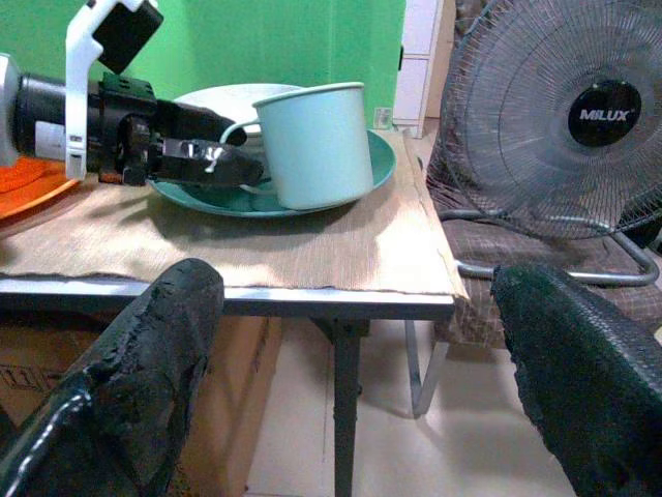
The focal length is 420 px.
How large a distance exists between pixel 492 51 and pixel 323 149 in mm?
455

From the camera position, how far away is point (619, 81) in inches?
22.56

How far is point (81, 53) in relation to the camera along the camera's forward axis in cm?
20.9

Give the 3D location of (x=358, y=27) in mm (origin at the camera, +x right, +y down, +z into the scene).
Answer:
(31, -244, 476)

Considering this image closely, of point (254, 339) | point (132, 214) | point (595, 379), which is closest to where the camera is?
point (595, 379)

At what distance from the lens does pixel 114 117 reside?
0.233 meters

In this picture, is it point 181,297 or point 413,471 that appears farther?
point 413,471

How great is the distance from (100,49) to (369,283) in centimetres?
20.4

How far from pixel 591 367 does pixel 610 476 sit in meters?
0.016

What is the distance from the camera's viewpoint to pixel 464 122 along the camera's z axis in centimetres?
64.7

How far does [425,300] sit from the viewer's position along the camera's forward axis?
0.917ft

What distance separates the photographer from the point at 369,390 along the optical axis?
95.1 centimetres

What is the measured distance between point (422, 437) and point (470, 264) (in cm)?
39.1

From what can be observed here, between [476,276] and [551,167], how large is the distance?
0.213m

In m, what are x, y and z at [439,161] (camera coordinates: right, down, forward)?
(0.236, -0.179, 0.920)

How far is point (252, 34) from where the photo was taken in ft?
1.599

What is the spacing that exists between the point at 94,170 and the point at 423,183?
11.25 inches

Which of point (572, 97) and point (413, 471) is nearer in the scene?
point (572, 97)

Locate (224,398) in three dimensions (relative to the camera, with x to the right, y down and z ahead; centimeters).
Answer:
(-15.6, 22.7, 61.5)

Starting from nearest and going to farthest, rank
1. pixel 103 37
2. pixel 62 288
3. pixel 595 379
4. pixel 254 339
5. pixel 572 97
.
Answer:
pixel 595 379, pixel 103 37, pixel 62 288, pixel 572 97, pixel 254 339

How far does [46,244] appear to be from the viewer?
0.316 meters

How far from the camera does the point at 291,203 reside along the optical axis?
0.294 meters

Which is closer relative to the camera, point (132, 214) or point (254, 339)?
point (132, 214)
